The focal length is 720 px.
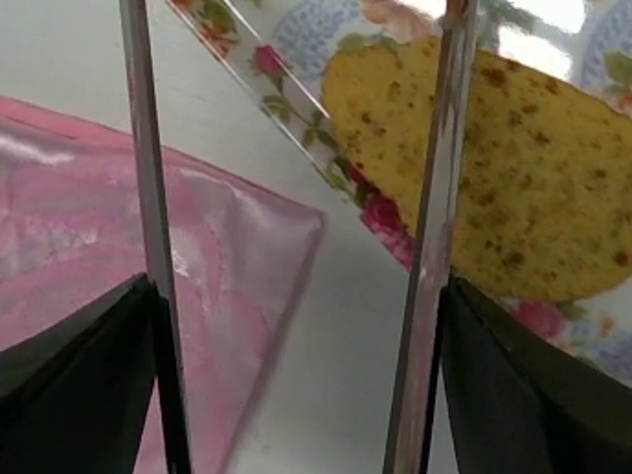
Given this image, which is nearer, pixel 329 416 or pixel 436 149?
pixel 436 149

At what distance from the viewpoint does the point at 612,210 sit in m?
0.191

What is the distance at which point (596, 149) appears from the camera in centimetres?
18.9

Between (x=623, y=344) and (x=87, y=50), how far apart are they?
196mm

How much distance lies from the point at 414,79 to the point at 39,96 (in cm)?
12.7

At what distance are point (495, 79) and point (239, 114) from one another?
3.24 inches

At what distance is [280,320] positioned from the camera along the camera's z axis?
23.6 centimetres

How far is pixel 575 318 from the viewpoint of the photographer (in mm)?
226

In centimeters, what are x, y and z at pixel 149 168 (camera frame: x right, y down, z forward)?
(-5.3, -2.2, 23.1)

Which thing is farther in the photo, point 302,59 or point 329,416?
point 329,416

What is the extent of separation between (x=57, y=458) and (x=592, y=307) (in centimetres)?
17.7

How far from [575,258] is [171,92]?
13.5 cm

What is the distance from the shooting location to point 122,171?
0.232m

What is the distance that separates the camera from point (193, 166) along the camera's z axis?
23.0cm

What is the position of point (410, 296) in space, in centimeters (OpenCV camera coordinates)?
(3.0, 1.9, 22.7)

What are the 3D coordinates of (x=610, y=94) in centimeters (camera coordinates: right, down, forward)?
(8.7, -4.2, 20.8)

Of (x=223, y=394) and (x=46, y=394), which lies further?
(x=223, y=394)

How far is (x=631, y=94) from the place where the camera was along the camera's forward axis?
0.679 ft

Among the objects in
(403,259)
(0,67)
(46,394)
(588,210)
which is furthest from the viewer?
(0,67)

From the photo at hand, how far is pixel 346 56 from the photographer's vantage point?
0.691 ft

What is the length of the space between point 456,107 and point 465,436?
0.106m

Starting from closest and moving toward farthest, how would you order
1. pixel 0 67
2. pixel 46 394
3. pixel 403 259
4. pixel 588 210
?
pixel 46 394 → pixel 588 210 → pixel 403 259 → pixel 0 67

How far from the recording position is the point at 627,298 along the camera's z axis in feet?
0.727
